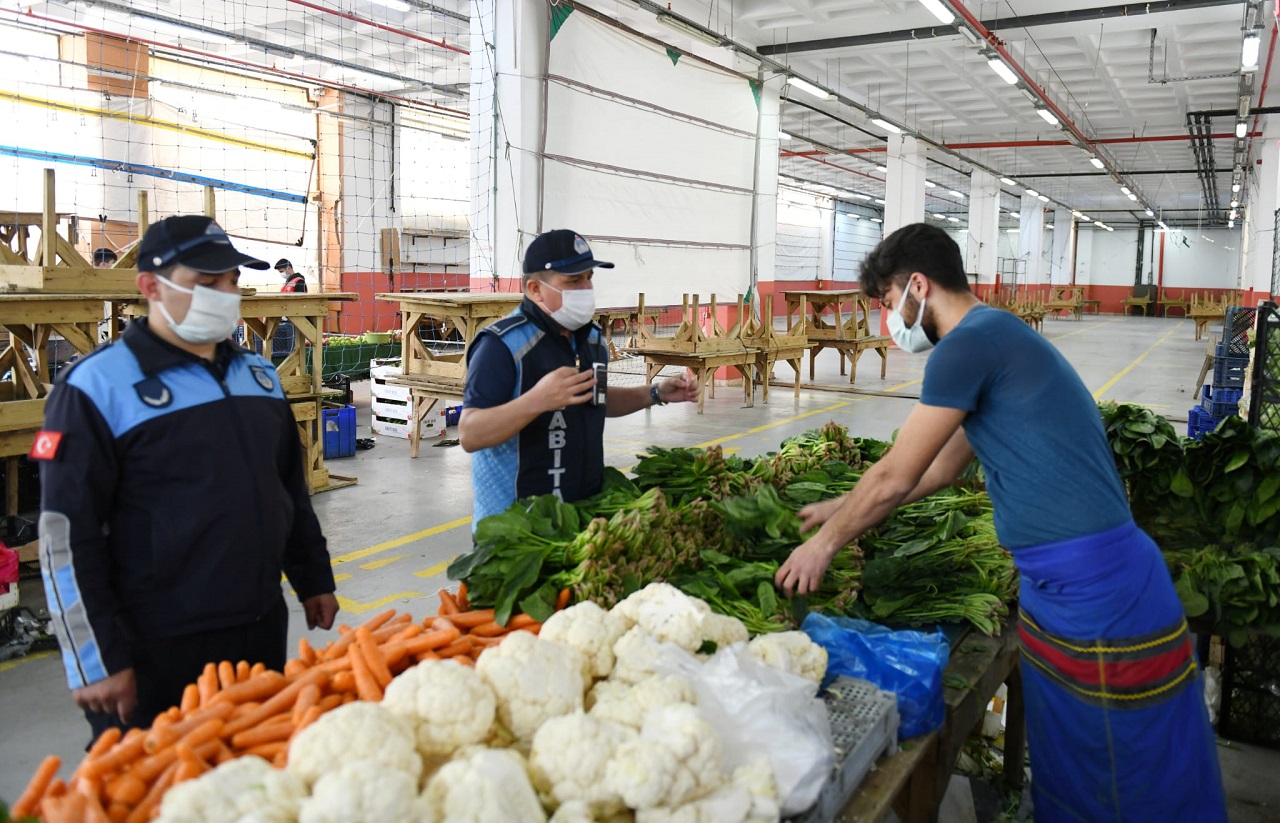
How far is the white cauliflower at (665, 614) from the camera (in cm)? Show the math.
Edges: (616, 604), (700, 647)
Physical span ≈ 22.0 cm
Apparent span = √((700 - 616)² + (647 - 604)²) = 94 px
Focal length ≈ 920 px
Depth = focal length · physical span / apparent span = 920 · 22.0 / 94 = 215.3 cm
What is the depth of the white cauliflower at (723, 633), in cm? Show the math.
Edges: (703, 634), (749, 634)
Physical span ≈ 11.0 cm
Apparent span = 749 - 703 = 46 px
Depth = focal length · physical span / apparent span = 920 · 11.0 / 46 = 220.0 cm
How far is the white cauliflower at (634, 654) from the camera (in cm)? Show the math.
Edges: (636, 624), (636, 683)
Physical span ≈ 12.7 cm
Apparent span = 683 - 624 = 59 px
Depth = focal length · physical span / apparent span = 920 · 12.7 / 59 = 198.0 cm
